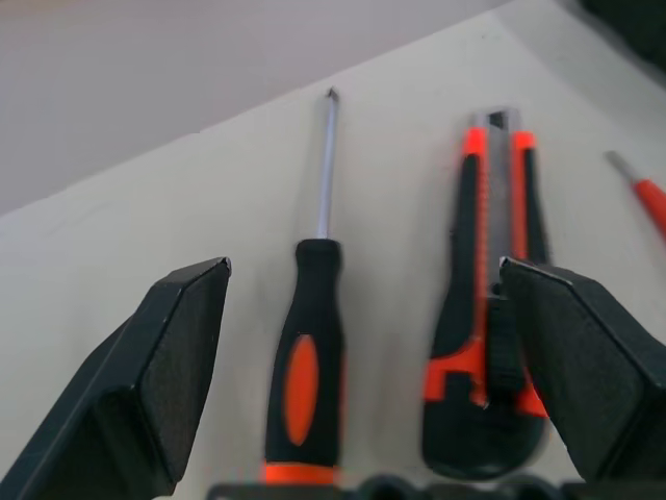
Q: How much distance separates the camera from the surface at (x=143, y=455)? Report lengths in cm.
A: 6.4 cm
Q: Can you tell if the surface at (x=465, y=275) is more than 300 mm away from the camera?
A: No
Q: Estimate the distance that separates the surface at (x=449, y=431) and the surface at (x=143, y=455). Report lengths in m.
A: 0.085 m
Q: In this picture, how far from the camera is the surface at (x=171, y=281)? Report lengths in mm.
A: 78 mm
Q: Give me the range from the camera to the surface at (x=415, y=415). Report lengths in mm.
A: 130 mm
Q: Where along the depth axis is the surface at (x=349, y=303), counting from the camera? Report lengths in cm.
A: 14.8 cm
